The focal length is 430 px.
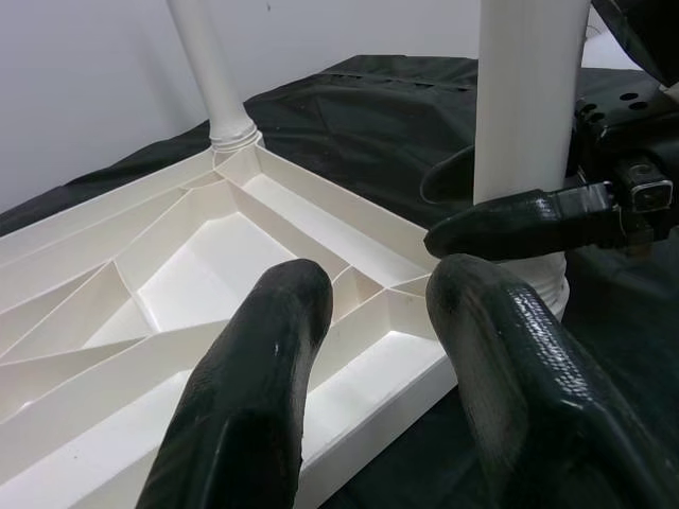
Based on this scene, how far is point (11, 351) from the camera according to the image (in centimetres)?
23.7

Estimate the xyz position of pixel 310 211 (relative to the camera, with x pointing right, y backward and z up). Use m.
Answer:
(-0.026, -0.314, 0.031)

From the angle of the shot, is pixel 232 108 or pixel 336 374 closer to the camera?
pixel 336 374

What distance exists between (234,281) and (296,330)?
8.52 inches

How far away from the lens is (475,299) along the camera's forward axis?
0.075 meters

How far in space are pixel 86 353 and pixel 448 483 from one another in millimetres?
185

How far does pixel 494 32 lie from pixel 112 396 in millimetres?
226

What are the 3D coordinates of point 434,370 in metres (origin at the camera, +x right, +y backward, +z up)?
(0.037, -0.180, -0.048)

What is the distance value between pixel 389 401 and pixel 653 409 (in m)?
0.108

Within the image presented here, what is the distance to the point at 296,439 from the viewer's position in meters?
0.066

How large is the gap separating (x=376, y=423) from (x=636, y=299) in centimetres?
15.0

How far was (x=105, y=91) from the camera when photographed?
473 millimetres

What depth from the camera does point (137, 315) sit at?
0.879 ft

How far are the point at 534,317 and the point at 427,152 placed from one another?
0.329m

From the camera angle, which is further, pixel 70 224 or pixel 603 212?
pixel 70 224

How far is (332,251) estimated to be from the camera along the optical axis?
0.260 m

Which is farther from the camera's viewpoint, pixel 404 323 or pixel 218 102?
pixel 218 102

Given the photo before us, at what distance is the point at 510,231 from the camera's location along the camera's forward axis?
164mm

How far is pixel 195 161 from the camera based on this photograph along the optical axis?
1.248 feet

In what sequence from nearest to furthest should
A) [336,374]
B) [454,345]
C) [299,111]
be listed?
1. [454,345]
2. [336,374]
3. [299,111]

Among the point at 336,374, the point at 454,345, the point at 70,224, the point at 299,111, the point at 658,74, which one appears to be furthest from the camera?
the point at 299,111

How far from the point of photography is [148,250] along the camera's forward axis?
308 millimetres

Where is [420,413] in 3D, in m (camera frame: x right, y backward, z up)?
(0.033, -0.190, -0.070)
